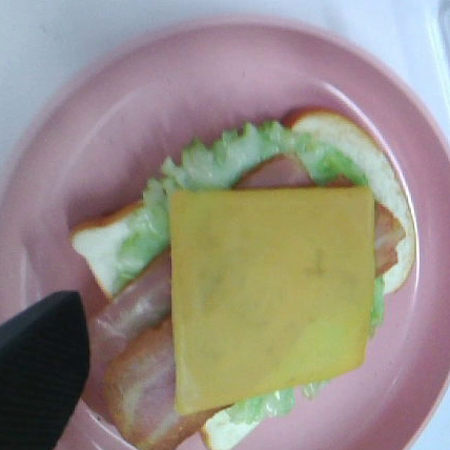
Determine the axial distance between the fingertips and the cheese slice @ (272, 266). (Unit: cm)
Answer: About 7.9 centimeters
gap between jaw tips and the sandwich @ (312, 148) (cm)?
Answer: About 10.8 centimeters
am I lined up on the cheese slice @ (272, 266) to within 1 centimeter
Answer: No
